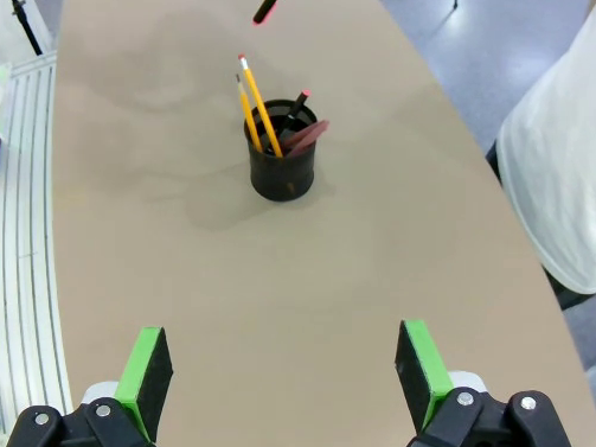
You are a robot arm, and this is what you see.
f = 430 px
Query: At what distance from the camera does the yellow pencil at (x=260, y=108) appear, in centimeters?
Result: 45.7 centimeters
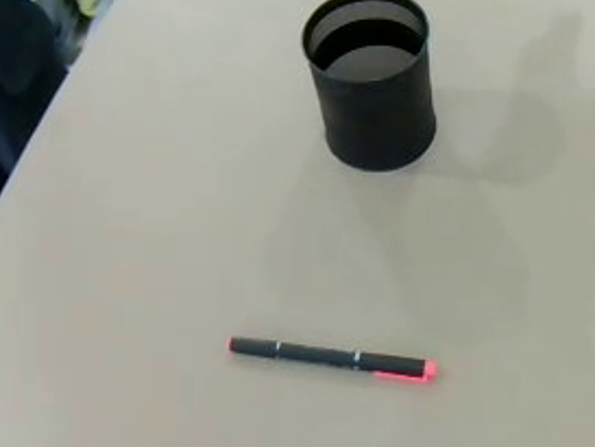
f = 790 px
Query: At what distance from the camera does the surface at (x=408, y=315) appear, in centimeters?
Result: 50.4 centimeters
